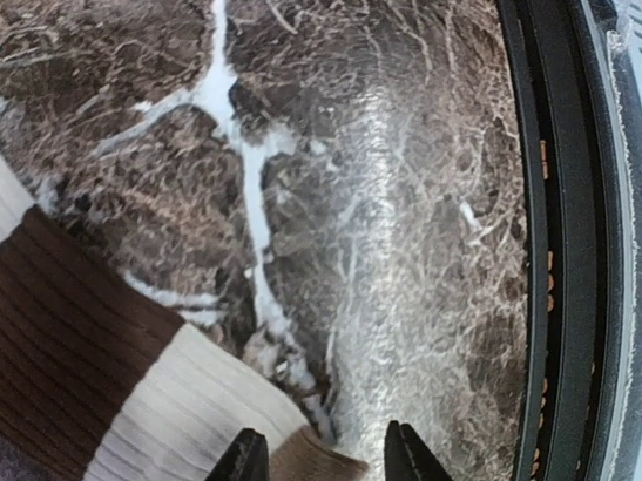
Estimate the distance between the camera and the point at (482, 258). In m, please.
0.133 m
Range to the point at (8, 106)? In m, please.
0.105 m
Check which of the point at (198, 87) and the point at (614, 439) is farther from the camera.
the point at (614, 439)
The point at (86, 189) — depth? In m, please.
0.110 m
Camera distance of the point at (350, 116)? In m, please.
0.127 m
